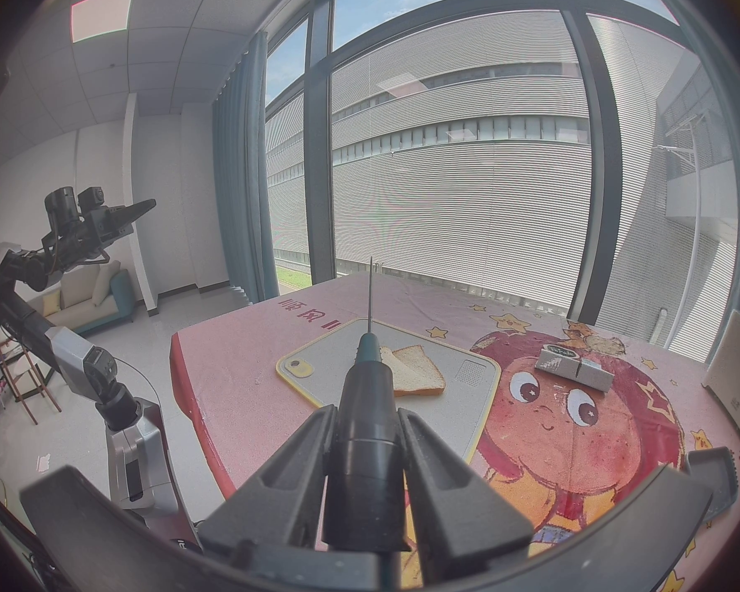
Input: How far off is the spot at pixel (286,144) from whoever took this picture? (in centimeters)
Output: 144.6 cm
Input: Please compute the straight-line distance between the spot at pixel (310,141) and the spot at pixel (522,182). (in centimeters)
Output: 116.0 cm
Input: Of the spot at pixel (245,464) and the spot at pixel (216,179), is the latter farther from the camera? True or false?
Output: True
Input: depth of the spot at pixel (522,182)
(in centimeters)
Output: 66.9 cm
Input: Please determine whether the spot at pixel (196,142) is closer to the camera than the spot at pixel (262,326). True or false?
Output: False
